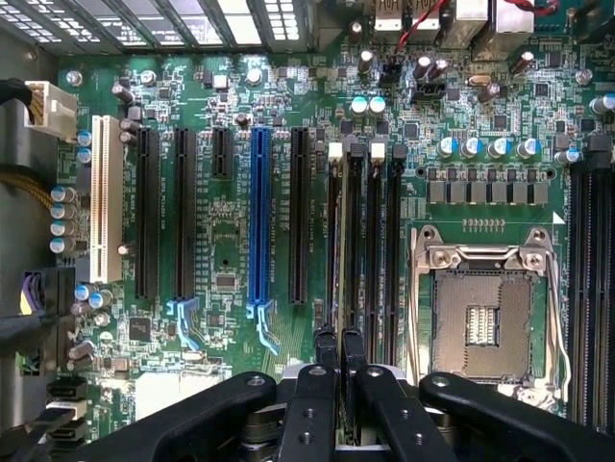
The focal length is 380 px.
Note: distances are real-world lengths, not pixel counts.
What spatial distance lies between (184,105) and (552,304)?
0.722ft

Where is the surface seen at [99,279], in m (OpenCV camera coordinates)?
(-0.105, 0.022, 0.191)

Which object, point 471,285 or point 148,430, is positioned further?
point 471,285

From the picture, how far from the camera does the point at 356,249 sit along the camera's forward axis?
7.70 inches

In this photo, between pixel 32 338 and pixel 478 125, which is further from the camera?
pixel 478 125

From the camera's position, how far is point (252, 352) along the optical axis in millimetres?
202

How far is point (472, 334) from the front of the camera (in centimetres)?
19.4

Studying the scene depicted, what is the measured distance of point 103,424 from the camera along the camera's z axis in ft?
0.68

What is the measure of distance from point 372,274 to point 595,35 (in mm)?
162

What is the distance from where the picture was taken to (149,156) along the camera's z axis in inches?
7.66

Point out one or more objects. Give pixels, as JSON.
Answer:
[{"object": "ram", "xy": [341, 240]}]

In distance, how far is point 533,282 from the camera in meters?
0.19

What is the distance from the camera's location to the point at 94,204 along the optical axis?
191mm

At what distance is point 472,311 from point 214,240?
0.459 ft

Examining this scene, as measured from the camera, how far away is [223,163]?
19.4 cm

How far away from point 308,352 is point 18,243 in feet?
0.52

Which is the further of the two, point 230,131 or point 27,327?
point 230,131

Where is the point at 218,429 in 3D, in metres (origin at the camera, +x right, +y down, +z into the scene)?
(-0.021, 0.047, 0.091)
